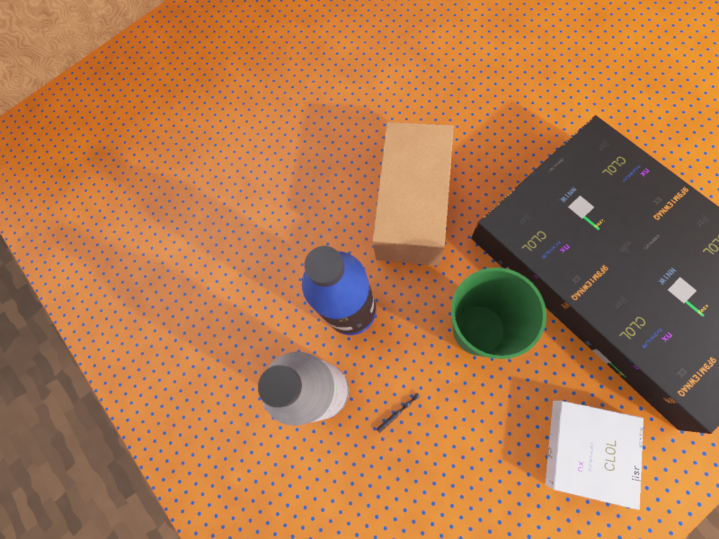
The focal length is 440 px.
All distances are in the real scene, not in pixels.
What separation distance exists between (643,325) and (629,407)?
0.09 metres

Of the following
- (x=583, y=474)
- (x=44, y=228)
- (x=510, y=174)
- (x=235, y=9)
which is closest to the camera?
(x=583, y=474)

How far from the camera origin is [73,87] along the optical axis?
2.145 feet

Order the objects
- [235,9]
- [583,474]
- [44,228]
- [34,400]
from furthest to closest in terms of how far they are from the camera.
[34,400]
[235,9]
[44,228]
[583,474]

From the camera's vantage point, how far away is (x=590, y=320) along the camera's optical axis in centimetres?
44.0

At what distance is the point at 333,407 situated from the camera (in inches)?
16.39

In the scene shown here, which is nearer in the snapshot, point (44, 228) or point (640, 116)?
point (640, 116)

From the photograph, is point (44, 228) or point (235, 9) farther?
point (235, 9)

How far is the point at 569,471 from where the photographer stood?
1.400 feet

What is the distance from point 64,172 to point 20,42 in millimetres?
179

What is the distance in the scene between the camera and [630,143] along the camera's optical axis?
0.49 meters

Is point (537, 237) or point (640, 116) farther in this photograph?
point (640, 116)

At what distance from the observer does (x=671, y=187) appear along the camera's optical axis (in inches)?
18.49

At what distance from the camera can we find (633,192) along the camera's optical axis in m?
0.47

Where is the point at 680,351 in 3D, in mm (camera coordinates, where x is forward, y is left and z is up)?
(424, -306, -78)

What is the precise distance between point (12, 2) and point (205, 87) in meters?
0.24

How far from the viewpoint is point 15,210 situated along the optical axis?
60.4 cm

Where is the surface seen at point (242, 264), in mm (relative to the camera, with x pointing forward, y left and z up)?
(549, 145, 6)

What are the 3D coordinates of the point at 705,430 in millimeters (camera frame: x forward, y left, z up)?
(406, -316, -147)

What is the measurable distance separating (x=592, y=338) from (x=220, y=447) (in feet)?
1.36

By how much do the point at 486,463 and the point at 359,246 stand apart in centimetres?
27.6

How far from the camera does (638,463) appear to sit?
42.3 cm

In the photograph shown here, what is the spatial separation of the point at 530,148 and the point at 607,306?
8.74 inches
